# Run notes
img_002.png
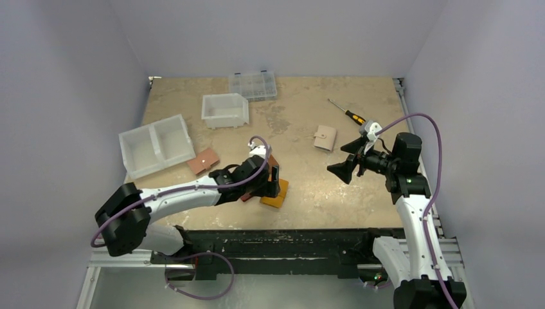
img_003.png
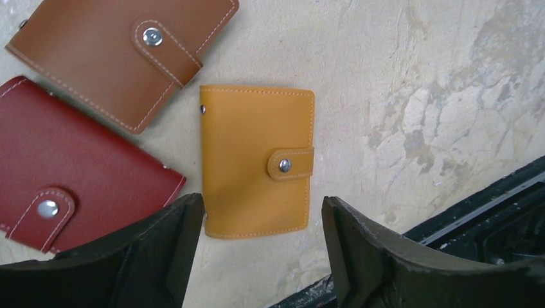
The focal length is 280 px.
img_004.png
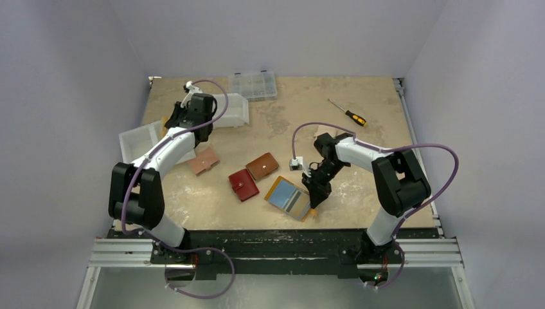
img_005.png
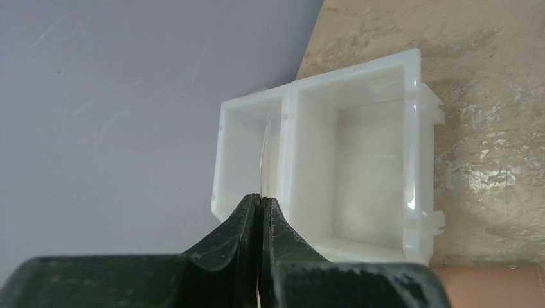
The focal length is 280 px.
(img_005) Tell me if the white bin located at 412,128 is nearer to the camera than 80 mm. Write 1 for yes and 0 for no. 0
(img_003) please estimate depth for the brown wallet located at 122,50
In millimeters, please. 152 mm.
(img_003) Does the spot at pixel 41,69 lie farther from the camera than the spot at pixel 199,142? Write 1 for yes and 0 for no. 0
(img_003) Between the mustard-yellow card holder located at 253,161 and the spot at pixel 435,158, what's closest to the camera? The mustard-yellow card holder located at 253,161 is nearer the lens.
